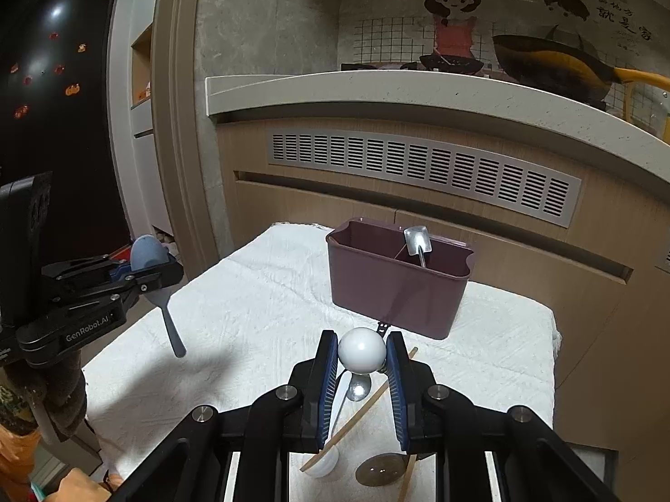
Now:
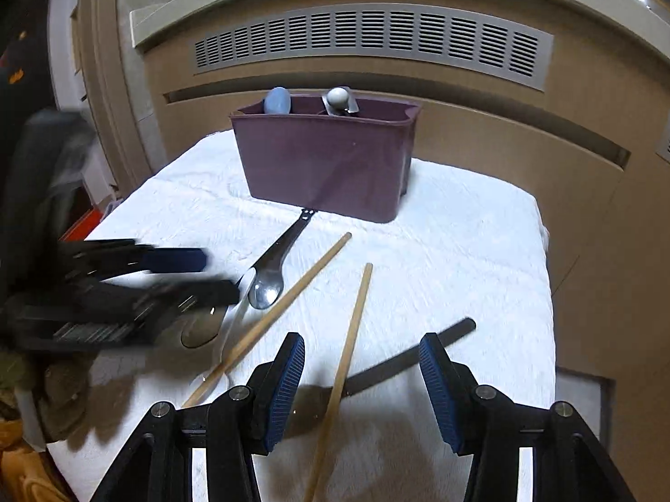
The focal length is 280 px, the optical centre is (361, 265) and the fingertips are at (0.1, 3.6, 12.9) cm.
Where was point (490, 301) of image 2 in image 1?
[510, 399]
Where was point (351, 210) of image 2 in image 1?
[416, 327]
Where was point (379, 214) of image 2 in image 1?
[436, 332]
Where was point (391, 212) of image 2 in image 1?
[446, 332]
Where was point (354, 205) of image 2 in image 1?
[418, 323]
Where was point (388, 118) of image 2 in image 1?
[455, 272]
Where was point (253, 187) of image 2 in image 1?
[336, 297]
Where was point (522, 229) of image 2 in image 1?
[538, 342]
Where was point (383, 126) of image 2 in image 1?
[452, 279]
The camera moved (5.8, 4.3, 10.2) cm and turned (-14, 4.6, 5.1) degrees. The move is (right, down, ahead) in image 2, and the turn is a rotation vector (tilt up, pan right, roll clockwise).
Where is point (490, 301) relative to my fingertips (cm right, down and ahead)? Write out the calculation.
Same point in image 1: (510, 399)
Lens distortion: too large to triangulate
Depth by eye ≈ 21.2 cm
Right of the camera ≈ 10.6 cm
Down from the camera ≈ 2.9 cm
Offset = (right, down, depth) − fingertips = (10.6, 2.9, 21.2) − (0.1, 3.6, 12.9) = (10.5, -0.7, 8.3) cm
Would the fingertips close on that exact spot? no
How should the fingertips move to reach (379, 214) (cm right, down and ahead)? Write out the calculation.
Same point in image 1: (436, 332)
Lens distortion: too large to triangulate
Depth by eye ≈ 27.0 cm
Right of the camera = (x − centre x) × depth ÷ focal length = (379 − 361) × 27.0 ÷ 280 = 1.7 cm
Down from the camera = (y − centre y) × depth ÷ focal length = (214 − 265) × 27.0 ÷ 280 = -4.9 cm
Offset = (right, down, depth) − fingertips = (1.7, -4.9, 27.0) − (0.1, 3.6, 12.9) = (1.6, -8.5, 14.1) cm
Would the fingertips close on that exact spot? no
